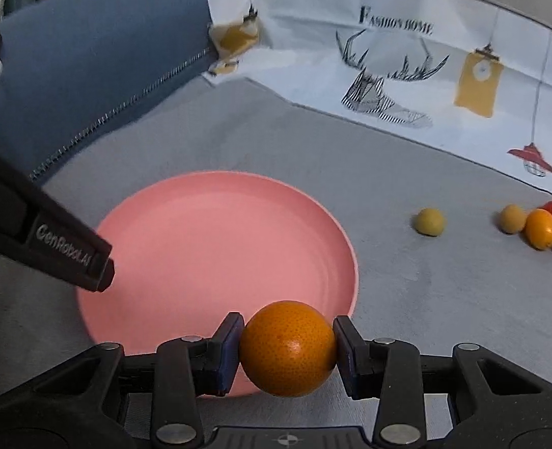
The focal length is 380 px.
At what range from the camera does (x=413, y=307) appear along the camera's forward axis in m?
0.271

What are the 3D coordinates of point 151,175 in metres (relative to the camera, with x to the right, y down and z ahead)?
(-0.119, -0.047, 0.349)

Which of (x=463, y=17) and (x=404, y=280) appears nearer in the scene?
(x=404, y=280)

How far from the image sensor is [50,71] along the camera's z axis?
0.293 meters

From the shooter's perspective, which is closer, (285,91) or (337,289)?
(337,289)

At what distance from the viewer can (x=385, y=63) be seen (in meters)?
0.524

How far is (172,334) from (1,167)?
19.1cm

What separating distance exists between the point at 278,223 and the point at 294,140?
14.3cm

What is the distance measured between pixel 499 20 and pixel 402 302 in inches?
18.23

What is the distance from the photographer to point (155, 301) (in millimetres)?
258

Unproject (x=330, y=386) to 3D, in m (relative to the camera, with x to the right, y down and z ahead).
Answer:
(0.034, 0.102, 0.223)

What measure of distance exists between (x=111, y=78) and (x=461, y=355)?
0.416 m

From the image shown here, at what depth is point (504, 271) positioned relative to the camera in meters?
0.296

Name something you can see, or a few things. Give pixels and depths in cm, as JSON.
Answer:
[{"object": "orange", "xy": [288, 347], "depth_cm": 11.6}]

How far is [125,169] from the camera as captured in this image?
1.132 ft

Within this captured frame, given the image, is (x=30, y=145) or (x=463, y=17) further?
(x=463, y=17)

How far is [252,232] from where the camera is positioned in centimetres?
30.5

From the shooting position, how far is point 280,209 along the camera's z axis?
0.318 meters
